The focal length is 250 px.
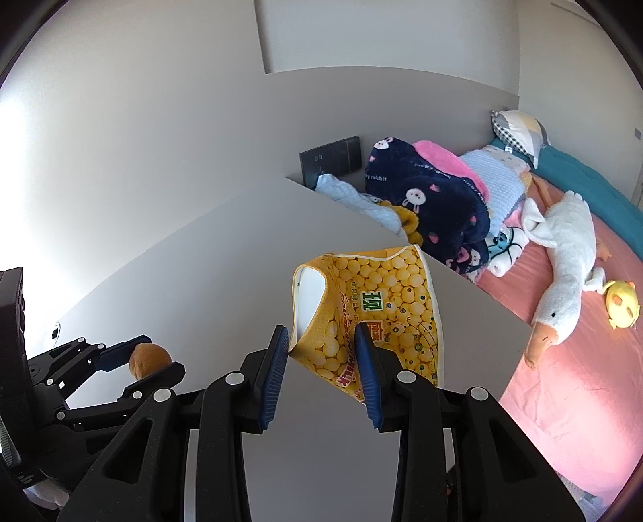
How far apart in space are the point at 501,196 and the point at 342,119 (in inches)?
20.86

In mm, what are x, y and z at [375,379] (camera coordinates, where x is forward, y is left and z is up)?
(79, -19, -39)

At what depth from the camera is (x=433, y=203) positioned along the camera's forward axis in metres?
0.416

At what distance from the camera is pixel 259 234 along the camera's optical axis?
13.70 inches

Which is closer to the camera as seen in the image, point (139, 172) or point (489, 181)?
point (139, 172)

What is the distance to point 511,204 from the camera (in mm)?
608

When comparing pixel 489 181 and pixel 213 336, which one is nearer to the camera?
pixel 213 336

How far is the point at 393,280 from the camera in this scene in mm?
139

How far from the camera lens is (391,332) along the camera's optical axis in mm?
126

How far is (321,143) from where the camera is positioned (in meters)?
0.480

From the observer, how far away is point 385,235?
1.042 ft

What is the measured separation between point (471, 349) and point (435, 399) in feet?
0.569

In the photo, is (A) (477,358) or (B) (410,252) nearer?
(B) (410,252)

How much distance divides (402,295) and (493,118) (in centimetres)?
162.4

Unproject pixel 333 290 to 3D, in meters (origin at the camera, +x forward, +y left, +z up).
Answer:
(0.115, -0.006, -0.010)

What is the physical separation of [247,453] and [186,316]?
0.171m

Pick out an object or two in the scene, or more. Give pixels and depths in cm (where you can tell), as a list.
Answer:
- pink-sheeted bed [582,361]
- grey table [225,249]: 33.1 cm

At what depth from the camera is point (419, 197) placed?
0.433 meters
